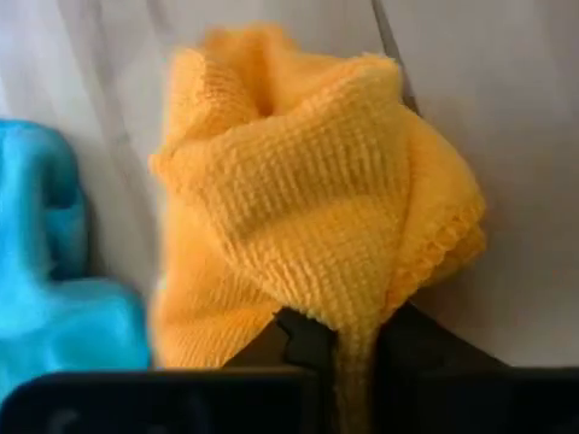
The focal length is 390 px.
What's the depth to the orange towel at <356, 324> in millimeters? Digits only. 75
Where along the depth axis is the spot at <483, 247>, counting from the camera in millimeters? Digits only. 99
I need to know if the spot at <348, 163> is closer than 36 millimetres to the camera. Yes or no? no
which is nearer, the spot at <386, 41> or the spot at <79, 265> spot at <386, 41>
